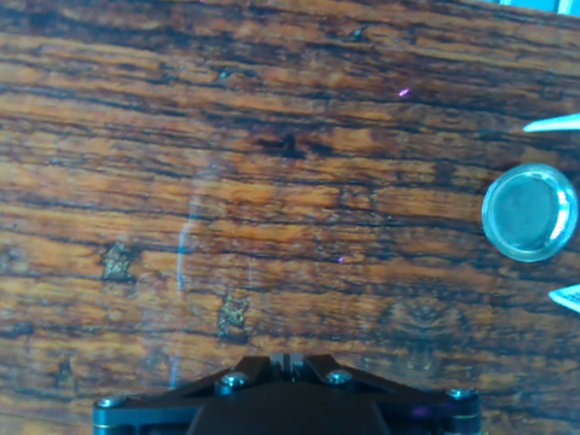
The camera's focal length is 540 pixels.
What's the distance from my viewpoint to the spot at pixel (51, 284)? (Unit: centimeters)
33.1 centimeters
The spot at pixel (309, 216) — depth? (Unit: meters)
0.342 meters
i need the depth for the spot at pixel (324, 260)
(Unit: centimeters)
34.6 centimeters
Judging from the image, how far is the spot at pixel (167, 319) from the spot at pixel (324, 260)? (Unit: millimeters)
105 millimeters
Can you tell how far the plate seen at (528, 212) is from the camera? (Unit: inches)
13.8 inches
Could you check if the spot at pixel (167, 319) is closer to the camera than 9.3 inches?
no
